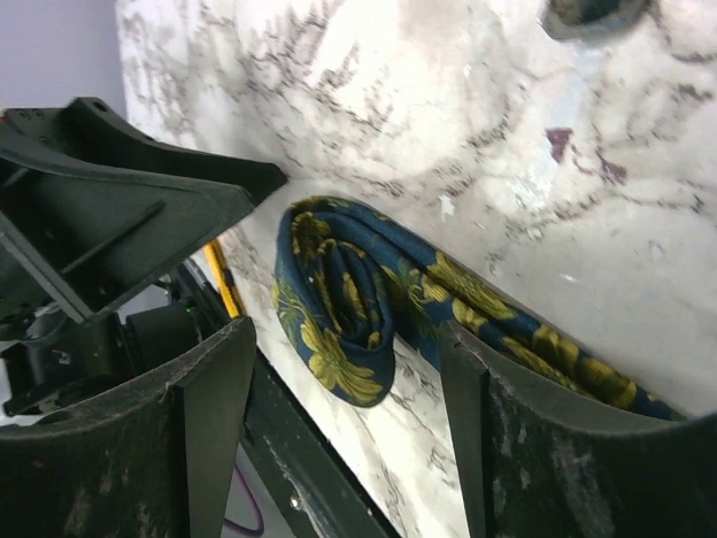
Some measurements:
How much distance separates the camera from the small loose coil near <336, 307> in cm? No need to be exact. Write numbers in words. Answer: Eighteen centimetres.
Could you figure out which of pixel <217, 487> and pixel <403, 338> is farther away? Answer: Pixel <403, 338>.
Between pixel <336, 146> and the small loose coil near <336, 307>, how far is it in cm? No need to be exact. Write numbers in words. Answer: Seven centimetres.
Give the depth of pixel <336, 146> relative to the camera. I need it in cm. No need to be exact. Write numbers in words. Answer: Twenty centimetres.
